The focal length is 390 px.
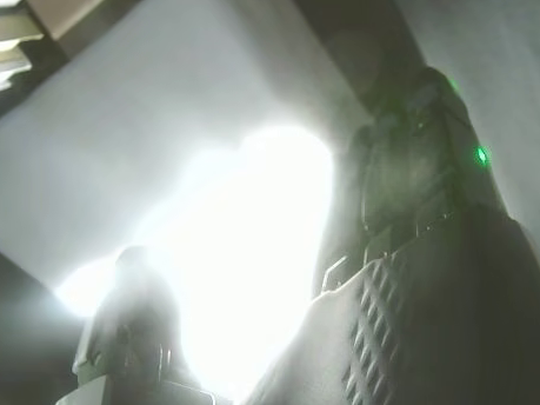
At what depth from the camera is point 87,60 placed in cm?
41.2

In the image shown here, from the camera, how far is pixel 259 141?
1.295 feet

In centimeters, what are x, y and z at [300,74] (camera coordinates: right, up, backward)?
(3.0, 12.4, -37.9)

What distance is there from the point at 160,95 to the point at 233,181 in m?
0.108

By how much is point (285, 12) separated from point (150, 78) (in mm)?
145

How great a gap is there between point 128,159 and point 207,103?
119mm

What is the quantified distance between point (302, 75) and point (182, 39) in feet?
0.369

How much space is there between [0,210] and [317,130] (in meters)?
0.417

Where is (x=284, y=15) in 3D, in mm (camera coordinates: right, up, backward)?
(14, 177, -373)

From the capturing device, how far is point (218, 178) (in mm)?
426

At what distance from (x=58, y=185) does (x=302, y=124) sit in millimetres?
303

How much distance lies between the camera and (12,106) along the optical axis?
1.532 feet

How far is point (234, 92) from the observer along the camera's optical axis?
0.378m

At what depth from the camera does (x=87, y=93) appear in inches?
16.89

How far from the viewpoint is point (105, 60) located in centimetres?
40.6

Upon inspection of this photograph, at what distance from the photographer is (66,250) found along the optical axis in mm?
533

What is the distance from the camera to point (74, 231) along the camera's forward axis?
1.691ft

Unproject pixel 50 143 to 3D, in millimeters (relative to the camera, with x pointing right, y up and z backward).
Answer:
(-240, 65, -470)
